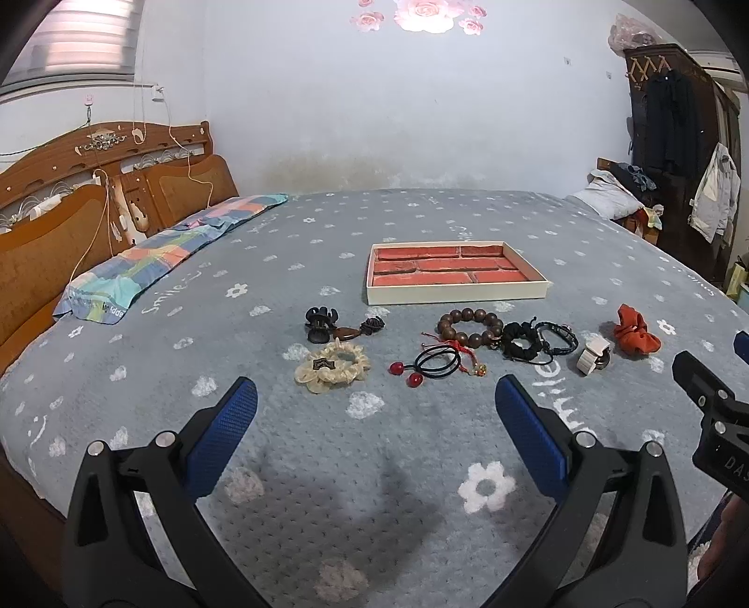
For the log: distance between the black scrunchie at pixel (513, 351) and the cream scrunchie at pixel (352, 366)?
Approx. 20.1cm.

